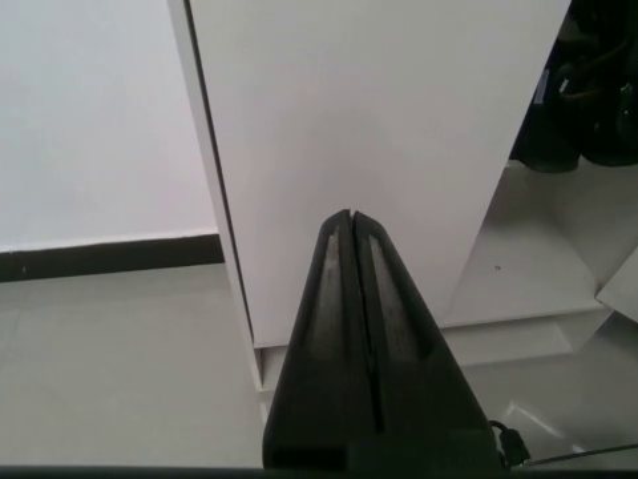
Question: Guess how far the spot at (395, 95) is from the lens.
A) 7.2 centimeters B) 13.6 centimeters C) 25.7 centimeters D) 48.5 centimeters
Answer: C) 25.7 centimeters

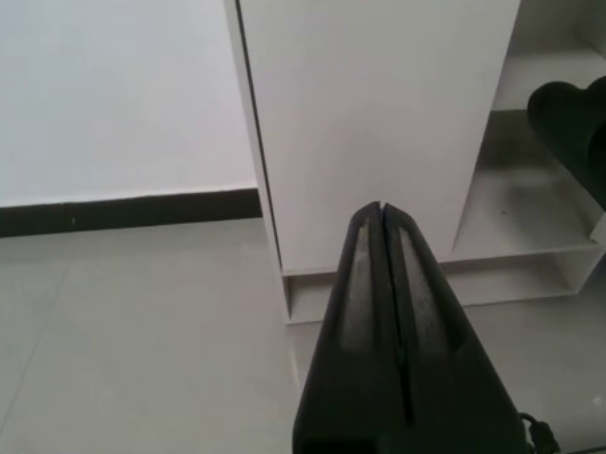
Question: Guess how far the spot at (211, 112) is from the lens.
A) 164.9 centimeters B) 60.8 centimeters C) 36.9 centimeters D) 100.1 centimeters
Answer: B) 60.8 centimeters

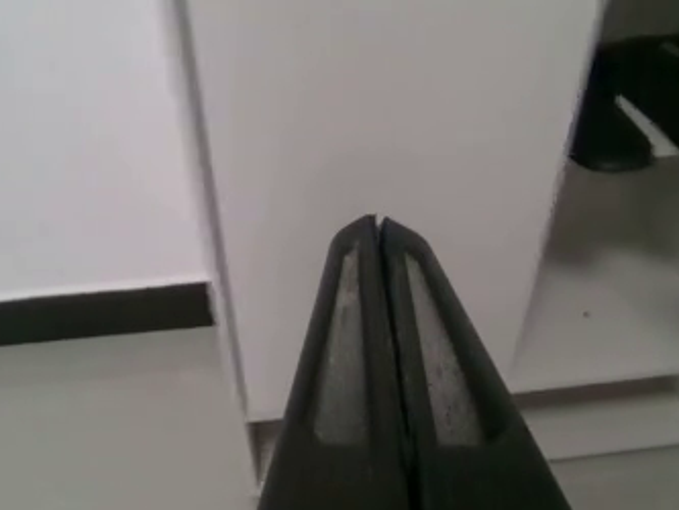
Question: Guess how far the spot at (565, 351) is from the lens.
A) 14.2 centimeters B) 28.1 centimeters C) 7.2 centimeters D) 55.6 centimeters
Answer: D) 55.6 centimeters

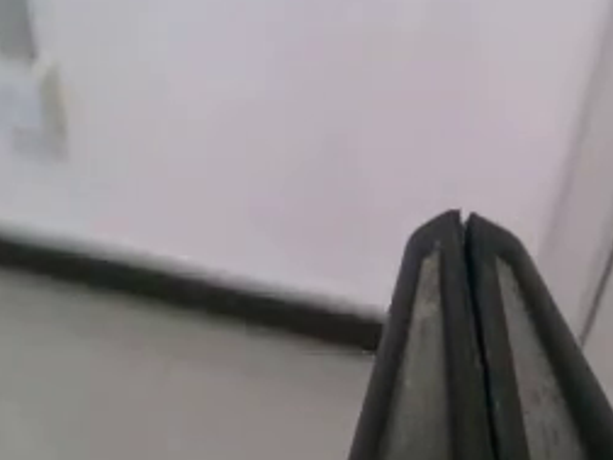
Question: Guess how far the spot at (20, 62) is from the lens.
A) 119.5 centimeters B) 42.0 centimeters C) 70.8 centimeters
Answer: C) 70.8 centimeters

